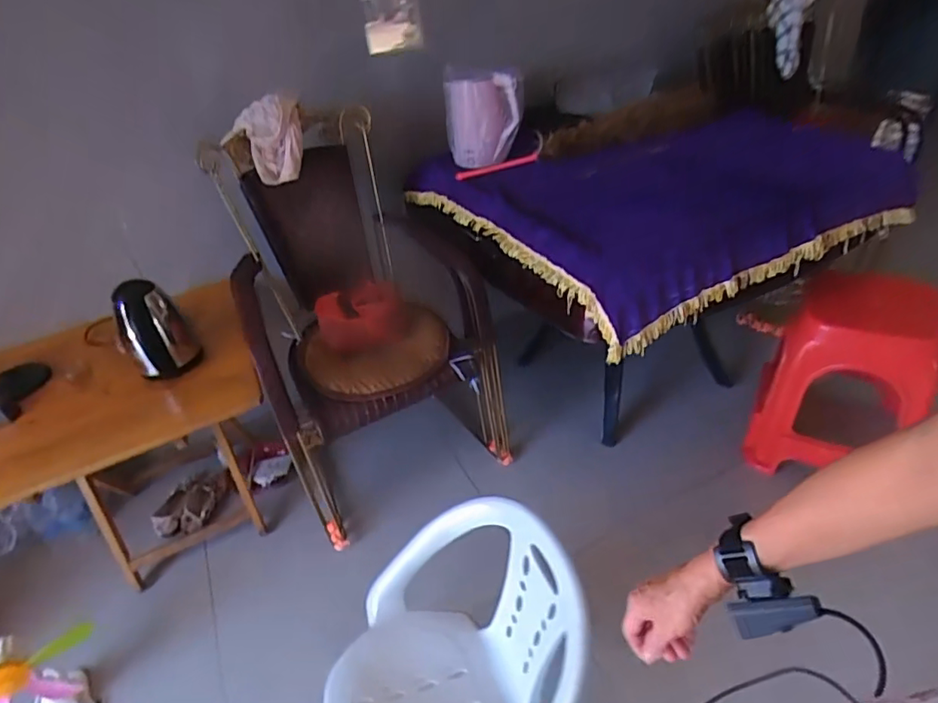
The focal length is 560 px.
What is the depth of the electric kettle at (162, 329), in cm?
131.4
